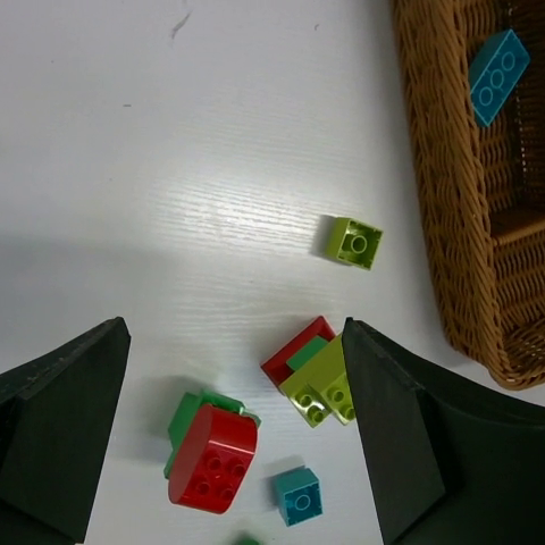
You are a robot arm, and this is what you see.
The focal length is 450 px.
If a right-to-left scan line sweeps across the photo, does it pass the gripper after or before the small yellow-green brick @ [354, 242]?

after

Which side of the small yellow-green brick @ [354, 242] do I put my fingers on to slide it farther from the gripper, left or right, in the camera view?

left

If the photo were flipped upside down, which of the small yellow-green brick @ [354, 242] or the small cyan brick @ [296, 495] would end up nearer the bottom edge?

the small yellow-green brick

